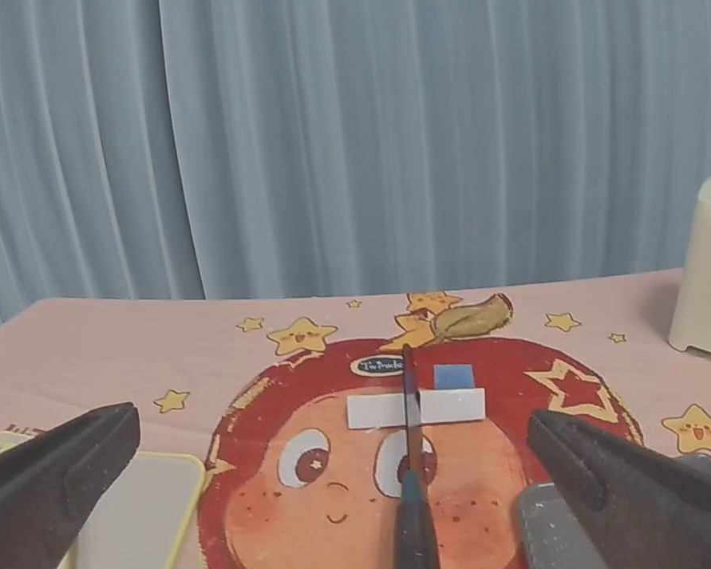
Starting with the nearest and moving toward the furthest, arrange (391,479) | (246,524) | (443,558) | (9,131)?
(443,558)
(246,524)
(391,479)
(9,131)

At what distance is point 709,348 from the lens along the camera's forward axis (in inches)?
13.31

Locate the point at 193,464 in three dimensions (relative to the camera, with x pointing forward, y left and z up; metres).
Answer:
(0.320, 0.130, -0.151)

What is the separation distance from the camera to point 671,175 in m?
0.925

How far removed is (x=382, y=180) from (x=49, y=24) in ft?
3.557

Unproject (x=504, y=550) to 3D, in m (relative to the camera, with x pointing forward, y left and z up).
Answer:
(0.236, -0.093, -0.169)

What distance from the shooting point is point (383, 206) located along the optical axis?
102.4cm

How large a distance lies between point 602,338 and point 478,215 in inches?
24.99

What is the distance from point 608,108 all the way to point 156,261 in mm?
1300

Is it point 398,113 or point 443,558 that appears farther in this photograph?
point 398,113

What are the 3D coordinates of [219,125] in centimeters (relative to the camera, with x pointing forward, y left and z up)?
(97.4, 35.2, 40.0)

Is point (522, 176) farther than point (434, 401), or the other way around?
point (522, 176)

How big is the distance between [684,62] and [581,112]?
1.136 ft

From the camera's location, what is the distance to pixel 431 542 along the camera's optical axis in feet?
0.660

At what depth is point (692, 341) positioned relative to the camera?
1.152 ft

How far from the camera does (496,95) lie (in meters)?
0.858

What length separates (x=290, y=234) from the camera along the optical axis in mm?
1086

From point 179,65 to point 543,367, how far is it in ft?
3.279

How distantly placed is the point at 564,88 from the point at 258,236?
86.2cm

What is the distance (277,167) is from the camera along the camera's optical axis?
39.70 inches

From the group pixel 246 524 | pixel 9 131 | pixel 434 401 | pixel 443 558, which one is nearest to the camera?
pixel 443 558

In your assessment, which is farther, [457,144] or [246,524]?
[457,144]

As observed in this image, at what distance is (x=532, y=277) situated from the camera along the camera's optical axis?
1.065 m
